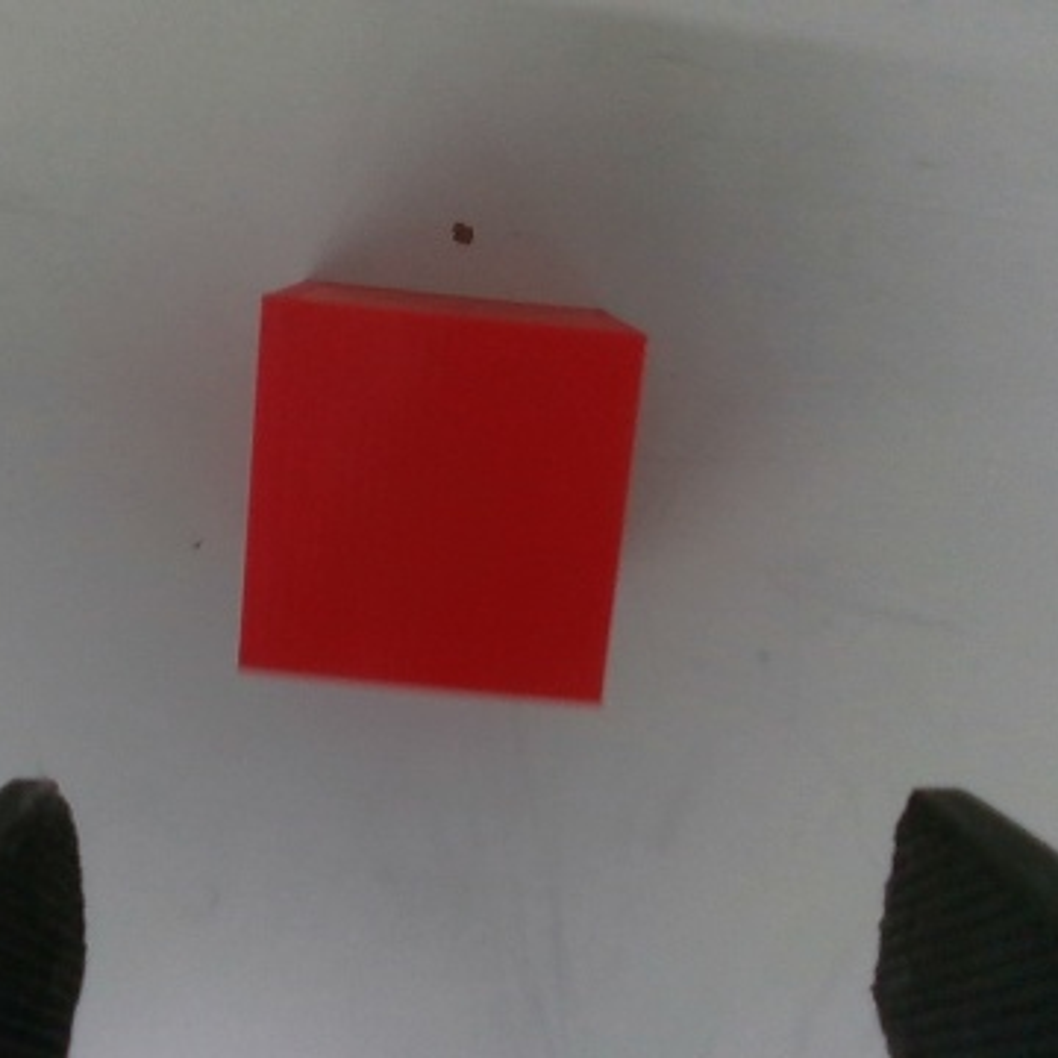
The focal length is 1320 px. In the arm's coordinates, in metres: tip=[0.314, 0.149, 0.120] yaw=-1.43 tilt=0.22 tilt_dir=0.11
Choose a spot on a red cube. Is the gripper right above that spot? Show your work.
Red cube: at (448, 407)
Going straight down, the gripper lands at: (441, 648)
Gap right in the picture ≈ -0.001 m
Gap up in the picture ≈ 0.043 m
Picture right, in the arm's axes = (cos(yaw), sin(yaw)) = (cos(-1.43), sin(-1.43)) = (0.140, -0.990)
Picture up, in the arm's axes = (-sin(yaw), cos(yaw)) = (0.990, 0.140)
Move = gap right × picture right + gap up × picture up = -0.001 × (0.140, -0.990) + 0.043 × (0.990, 0.140) = (0.042, 0.007) m
Goal = tip + move = (0.314, 0.149) + (0.042, 0.007) = (0.356, 0.156) m
Distance to move = √(0.042² + 0.007²) = 0.043 m
Lined up (within 0.02 m)? 0.043 ≥ 0.02, so no
